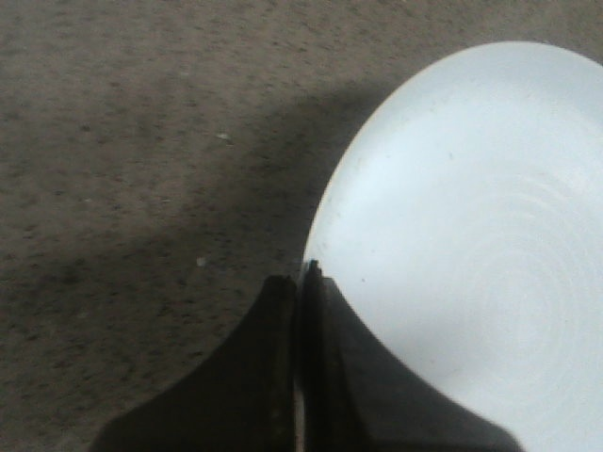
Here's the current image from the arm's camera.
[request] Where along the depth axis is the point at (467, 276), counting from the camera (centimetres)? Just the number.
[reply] 17.3
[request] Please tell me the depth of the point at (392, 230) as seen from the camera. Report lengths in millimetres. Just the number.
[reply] 161
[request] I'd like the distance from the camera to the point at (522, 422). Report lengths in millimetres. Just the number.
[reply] 182
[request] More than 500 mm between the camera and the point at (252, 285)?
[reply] nope
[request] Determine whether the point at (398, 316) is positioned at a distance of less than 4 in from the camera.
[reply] nope
